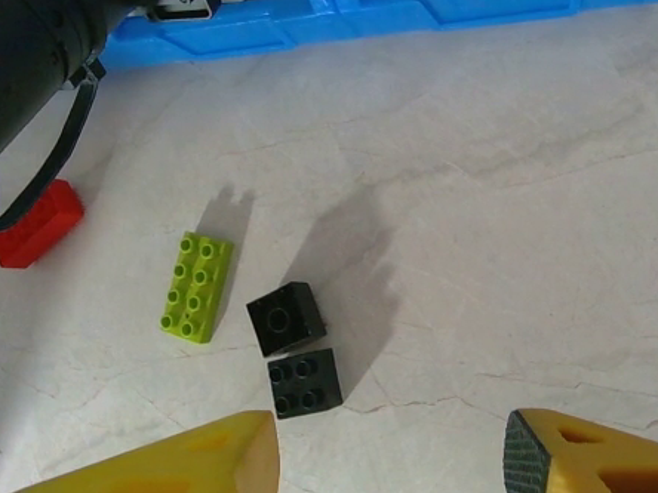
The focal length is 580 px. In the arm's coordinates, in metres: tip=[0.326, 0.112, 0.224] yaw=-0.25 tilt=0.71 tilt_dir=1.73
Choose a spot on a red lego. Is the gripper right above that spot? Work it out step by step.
Red lego: at (20, 246)
Spot straight below the gripper: (525, 364)
Gap right in the image ~ -0.329 m
Gap up in the image ~ 0.074 m
Image right, in the arm's axes = (cos(yaw), sin(yaw)) = (cos(-0.25), sin(-0.25)) = (0.969, -0.247)
Image up, in the arm's axes = (-sin(yaw), cos(yaw)) = (0.247, 0.969)
Move = gap right * image right + gap up * image up = -0.329 * (0.969, -0.247) + 0.074 * (0.247, 0.969) = (-0.301, 0.153) m
New position = tip + move = (0.326, 0.112) + (-0.301, 0.153) = (0.025, 0.265) m
Length of the move = sqrt((-0.301)**2 + 0.153**2) = 0.338 m
Lined up (within 0.02 m)? 0.338 >= 0.02, so no
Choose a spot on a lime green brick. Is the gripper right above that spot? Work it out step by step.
Lime green brick: at (200, 273)
Spot straight below the gripper: (525, 364)
Gap right in the image ~ -0.187 m
Gap up in the image ~ 0.051 m
Image right, in the arm's axes = (cos(yaw), sin(yaw)) = (cos(-0.25), sin(-0.25)) = (0.969, -0.247)
Image up, in the arm's axes = (-sin(yaw), cos(yaw)) = (0.247, 0.969)
Move = gap right * image right + gap up * image up = -0.187 * (0.969, -0.247) + 0.051 * (0.247, 0.969) = (-0.169, 0.096) m
New position = tip + move = (0.326, 0.112) + (-0.169, 0.096) = (0.157, 0.208) m
Length of the move = sqrt((-0.169)**2 + 0.096**2) = 0.194 m
Lined up (within 0.02 m)? 0.194 >= 0.02, so no
